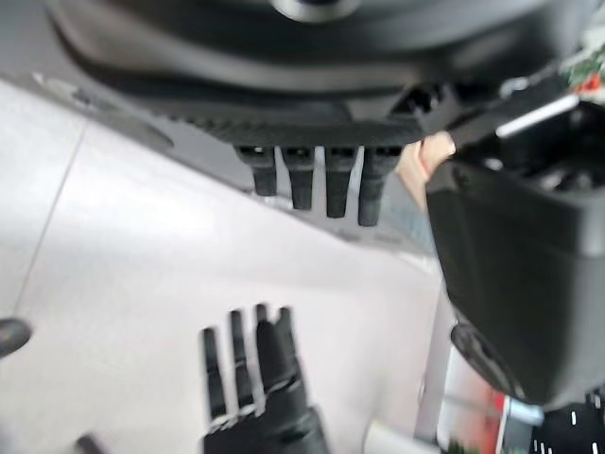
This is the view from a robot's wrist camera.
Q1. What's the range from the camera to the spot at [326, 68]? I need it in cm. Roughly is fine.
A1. Depth: 5 cm.

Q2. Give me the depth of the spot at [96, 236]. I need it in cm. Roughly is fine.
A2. Around 56 cm.

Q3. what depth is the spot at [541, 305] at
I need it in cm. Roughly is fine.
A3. Roughly 7 cm.

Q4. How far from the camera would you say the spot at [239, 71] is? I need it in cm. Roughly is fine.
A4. It's about 5 cm away.

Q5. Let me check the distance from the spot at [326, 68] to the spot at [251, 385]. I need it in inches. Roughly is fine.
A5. About 9 in, straight-line.

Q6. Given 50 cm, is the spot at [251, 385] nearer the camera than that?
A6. Yes

